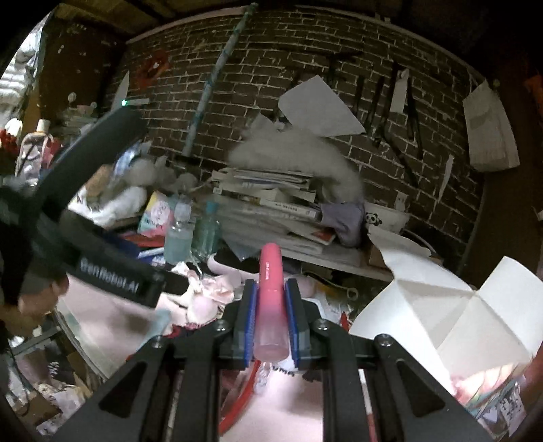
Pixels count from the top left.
* **the surface at [376, 111] camera range:** 58cm.
* **the surface at [277, 388] camera range:** 17cm.
* **the surface at [283, 241] camera range:** 38cm.
